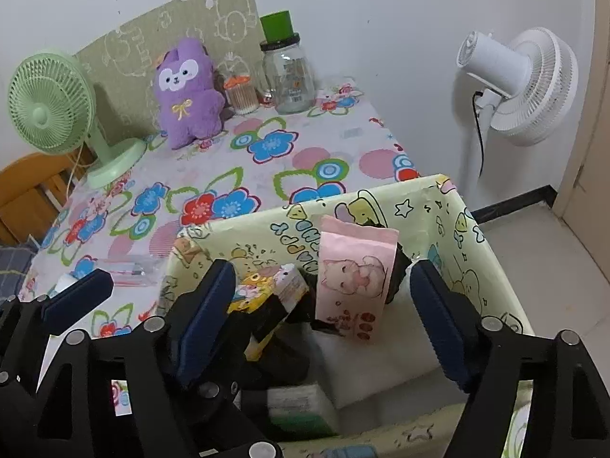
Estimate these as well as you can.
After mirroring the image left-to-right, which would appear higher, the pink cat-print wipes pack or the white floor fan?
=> The white floor fan
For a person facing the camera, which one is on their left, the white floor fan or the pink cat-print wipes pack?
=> The white floor fan
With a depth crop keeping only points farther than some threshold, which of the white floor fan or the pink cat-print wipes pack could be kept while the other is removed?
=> The white floor fan
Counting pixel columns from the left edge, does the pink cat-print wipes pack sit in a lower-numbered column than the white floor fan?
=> Yes
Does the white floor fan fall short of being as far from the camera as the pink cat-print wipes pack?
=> No
